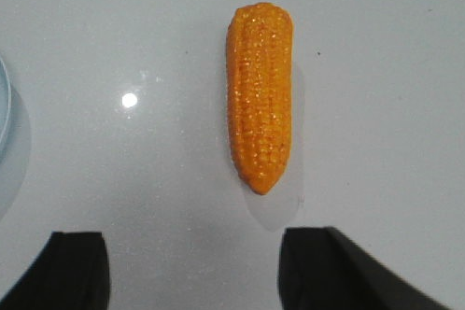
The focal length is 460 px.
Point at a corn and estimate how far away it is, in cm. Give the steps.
Pixel: (261, 28)
Edge pixels: (228, 97), (290, 98)
Size in pixels = √((290 − 228)² + (98 − 97)²) = 62 px
Physical size ≈ 3.9 cm
Distance = focal length × physical size ÷ size in pixels = 460 × 3.9 ÷ 62 = 28.9 cm
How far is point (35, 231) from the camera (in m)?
0.300
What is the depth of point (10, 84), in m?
0.353
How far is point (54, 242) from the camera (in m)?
0.103
